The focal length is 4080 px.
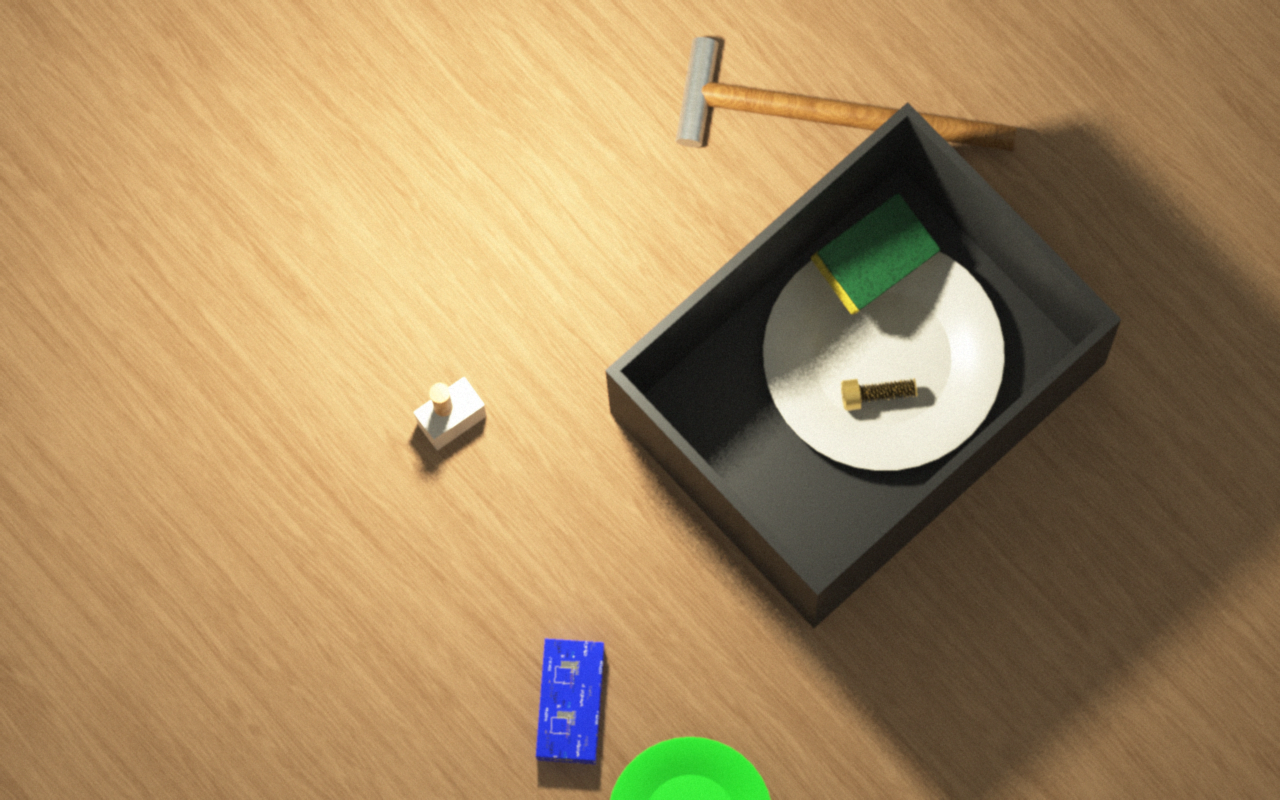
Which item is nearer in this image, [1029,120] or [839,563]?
[839,563]

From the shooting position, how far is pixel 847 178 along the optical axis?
400.9 centimetres

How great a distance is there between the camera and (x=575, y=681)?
4003 mm

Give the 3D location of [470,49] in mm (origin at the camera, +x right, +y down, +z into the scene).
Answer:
(-174, -360, 4191)

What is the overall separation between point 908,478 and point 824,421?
0.332 ft

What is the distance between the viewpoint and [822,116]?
4.143m

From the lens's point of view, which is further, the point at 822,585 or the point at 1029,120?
the point at 1029,120

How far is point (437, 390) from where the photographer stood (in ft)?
13.108

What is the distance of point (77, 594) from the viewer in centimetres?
406.0

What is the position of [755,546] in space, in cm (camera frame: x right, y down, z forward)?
(11.2, 14.2, 396.1)

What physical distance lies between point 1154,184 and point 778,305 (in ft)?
1.332

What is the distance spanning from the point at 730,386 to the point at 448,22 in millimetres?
484

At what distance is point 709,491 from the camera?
3947mm

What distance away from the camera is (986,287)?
13.500 ft

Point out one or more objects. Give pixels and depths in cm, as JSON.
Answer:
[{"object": "sponge", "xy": [875, 254], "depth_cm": 405.7}, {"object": "box", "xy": [570, 701], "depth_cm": 399.8}]

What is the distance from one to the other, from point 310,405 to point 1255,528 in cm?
95.2

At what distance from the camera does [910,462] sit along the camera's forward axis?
405.0 cm
